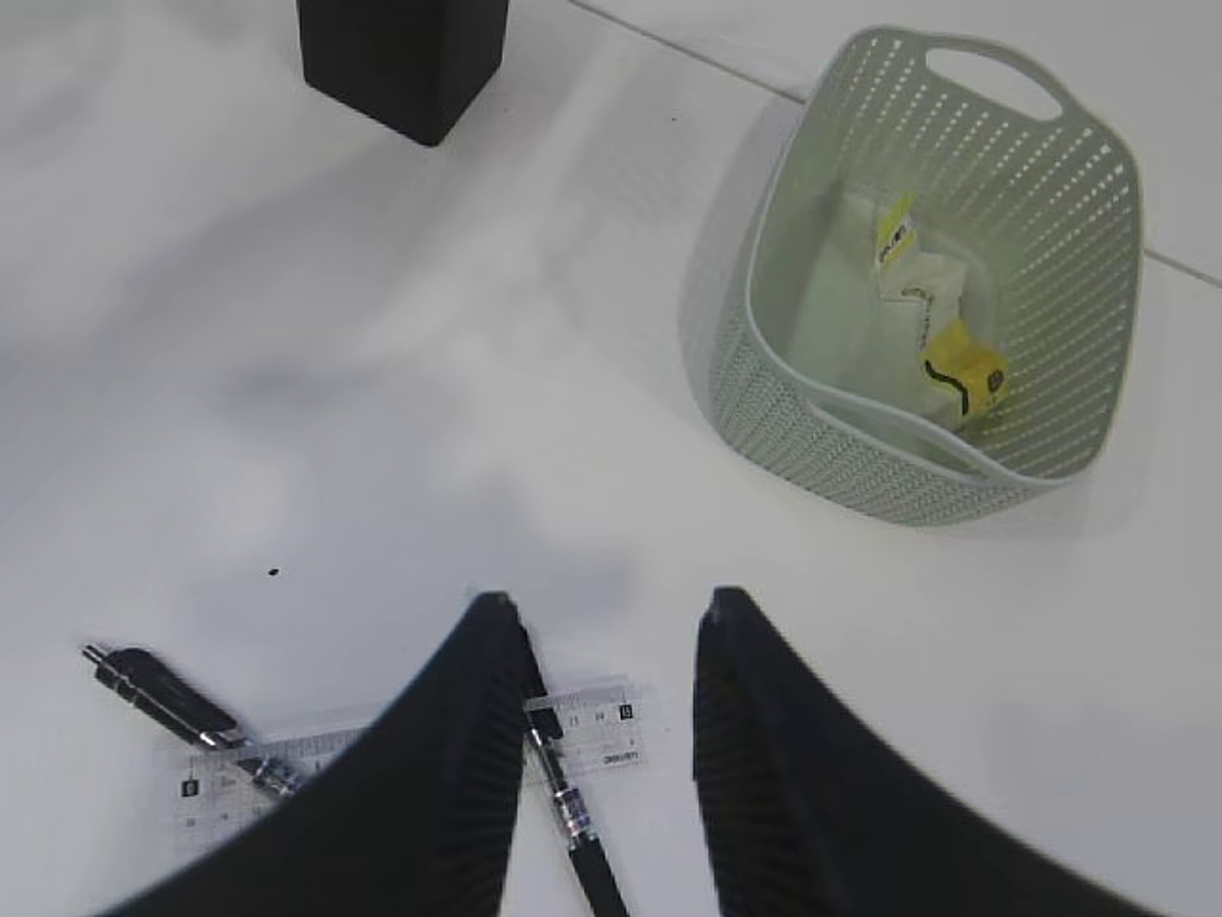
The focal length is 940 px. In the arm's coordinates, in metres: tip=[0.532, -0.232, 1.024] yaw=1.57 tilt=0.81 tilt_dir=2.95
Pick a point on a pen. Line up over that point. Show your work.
Pen: at (575, 812)
Where the gripper would land: (467, 727)
Offset right in the picture ≈ 0.038 m
Offset up in the picture ≈ -0.029 m
Picture right, in the arm's axes = (cos(yaw), sin(yaw)) = (cos(1.57), sin(1.57)) = (0.001, 1.000)
Picture up, in the arm's axes = (-sin(yaw), cos(yaw)) = (-1.000, 0.001)
Move = offset right × picture right + offset up × picture up = 0.038 × (0.001, 1.000) + (-0.029) × (-1.000, 0.001) = (0.029, 0.038) m
Target = tip + move = (0.532, -0.232) + (0.029, 0.038) = (0.561, -0.194) m
Length of the move = √(0.029² + 0.038²) = 0.048 m
Lined up to begin with (within 0.02 m)? 0.048 ≥ 0.02, so no
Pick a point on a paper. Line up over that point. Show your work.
Paper: at (936, 335)
Where the gripper would land: (467, 727)
Offset right in the picture ≈ 0.220 m
Offset up in the picture ≈ 0.180 m
Picture right, in the arm's axes = (cos(yaw), sin(yaw)) = (cos(1.57), sin(1.57)) = (0.001, 1.000)
Picture up, in the arm's axes = (-sin(yaw), cos(yaw)) = (-1.000, 0.001)
Move = offset right × picture right + offset up × picture up = 0.220 × (0.001, 1.000) + 0.180 × (-1.000, 0.001) = (-0.180, 0.220) m
Target = tip + move = (0.532, -0.232) + (-0.180, 0.220) = (0.352, -0.012) m
Length of the move = √((-0.180)² + 0.220²) = 0.284 m
Lined up to begin with (within 0.02 m)? 0.284 ≥ 0.02, so no
